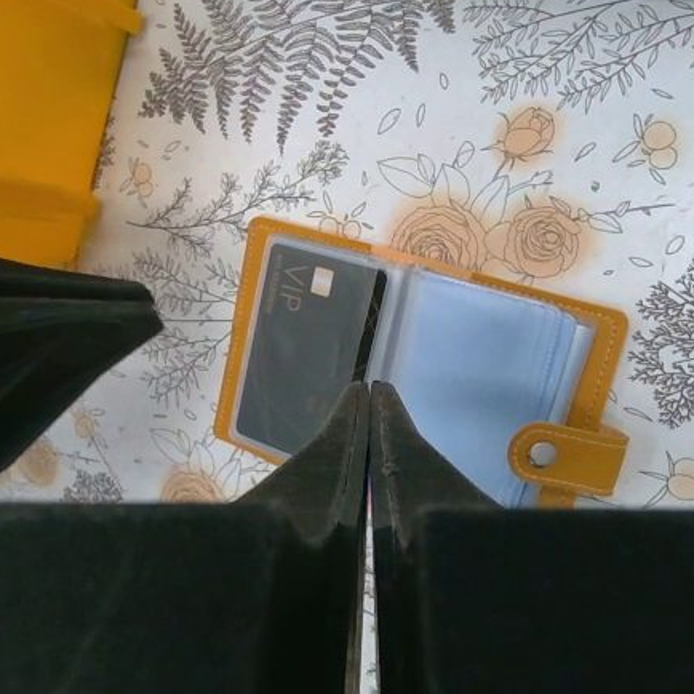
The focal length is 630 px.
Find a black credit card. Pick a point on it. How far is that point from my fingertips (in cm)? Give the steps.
Where the fingertips would meet: at (370, 400), depth ≈ 14.9 cm
Black credit card: at (317, 319), depth ≈ 25.9 cm
Ahead = object depth - fingertip depth = 25.9 - 14.9 = 11.0 cm
Right of the fingertips ≈ -2.3 cm
Down from the fingertips ≈ -1.9 cm
Total distance = √(ahead² + right² + down²) = √(11.0² + (-2.3)² + (-1.9)²) = 11.4 cm
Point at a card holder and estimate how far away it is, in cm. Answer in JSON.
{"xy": [488, 358], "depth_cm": 22.8}
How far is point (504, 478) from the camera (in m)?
0.227
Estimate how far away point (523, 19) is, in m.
0.228
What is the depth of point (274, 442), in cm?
27.1
